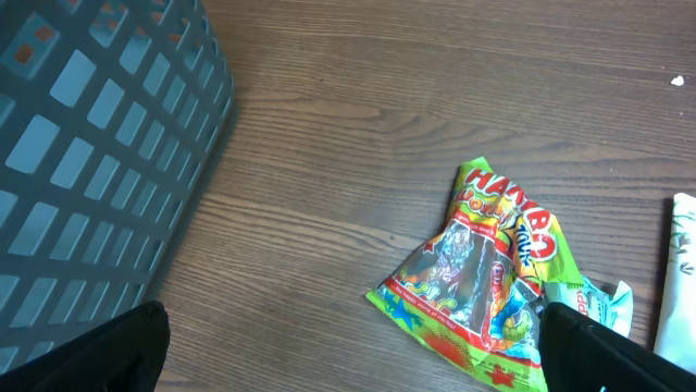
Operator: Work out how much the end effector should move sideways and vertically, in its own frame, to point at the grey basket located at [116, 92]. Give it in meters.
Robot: 0.132 m to the left, 0.038 m up
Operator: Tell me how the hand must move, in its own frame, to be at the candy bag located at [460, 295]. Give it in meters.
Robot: 0.084 m to the right, 0.112 m down, 0.136 m forward
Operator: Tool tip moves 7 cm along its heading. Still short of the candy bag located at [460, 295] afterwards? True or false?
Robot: True
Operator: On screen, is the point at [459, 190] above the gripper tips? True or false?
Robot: True
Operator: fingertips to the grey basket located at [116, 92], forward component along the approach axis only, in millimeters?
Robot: 133 mm
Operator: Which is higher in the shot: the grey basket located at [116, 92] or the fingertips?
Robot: The grey basket located at [116, 92]
